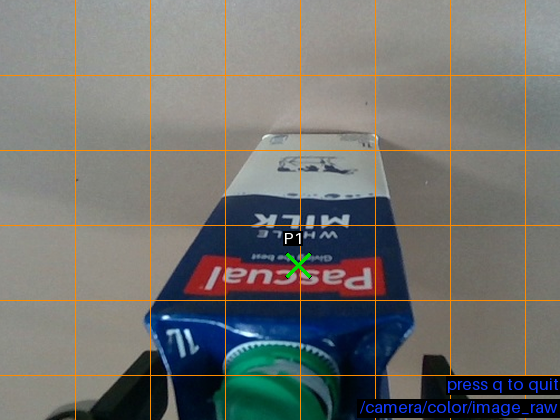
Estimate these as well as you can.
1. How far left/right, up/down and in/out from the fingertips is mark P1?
Right by 0.3 cm, then up by 4.9 cm, then back by 2.5 cm.
